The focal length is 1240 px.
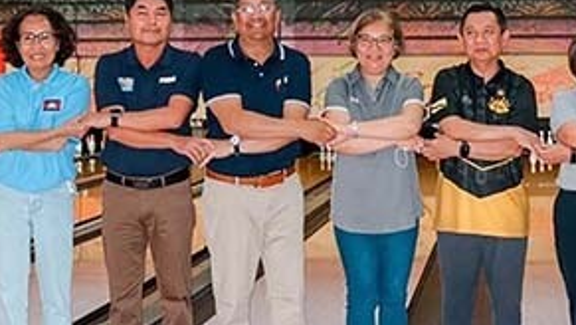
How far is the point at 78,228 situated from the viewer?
8.76 metres

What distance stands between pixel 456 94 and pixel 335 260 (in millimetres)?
3789

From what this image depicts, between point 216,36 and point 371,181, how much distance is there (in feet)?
40.3

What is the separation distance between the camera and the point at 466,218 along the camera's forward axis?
12.1 ft

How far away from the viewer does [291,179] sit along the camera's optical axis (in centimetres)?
387

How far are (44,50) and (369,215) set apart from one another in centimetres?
112

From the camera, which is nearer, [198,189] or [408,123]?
[408,123]

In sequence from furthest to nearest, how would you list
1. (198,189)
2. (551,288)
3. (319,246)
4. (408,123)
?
1. (198,189)
2. (319,246)
3. (551,288)
4. (408,123)

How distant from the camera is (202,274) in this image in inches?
274

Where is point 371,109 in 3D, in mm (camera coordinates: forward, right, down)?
(3798, 254, -161)

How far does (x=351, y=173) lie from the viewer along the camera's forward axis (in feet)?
12.4

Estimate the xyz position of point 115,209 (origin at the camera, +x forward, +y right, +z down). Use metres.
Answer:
(3.83, -0.52, 0.14)

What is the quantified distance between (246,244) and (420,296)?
8.12ft

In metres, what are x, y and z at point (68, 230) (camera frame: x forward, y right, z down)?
(3.92, -0.67, 0.21)

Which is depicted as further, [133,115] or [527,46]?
[527,46]

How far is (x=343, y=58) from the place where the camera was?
1582 centimetres

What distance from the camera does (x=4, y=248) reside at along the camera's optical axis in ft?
12.7

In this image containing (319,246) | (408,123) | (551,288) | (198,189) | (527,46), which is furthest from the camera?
(527,46)

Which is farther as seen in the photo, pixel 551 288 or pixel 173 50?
pixel 551 288

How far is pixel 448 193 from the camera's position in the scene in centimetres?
374

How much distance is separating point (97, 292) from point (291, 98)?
9.36 feet

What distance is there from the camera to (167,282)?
3.84 m

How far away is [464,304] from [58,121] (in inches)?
53.7
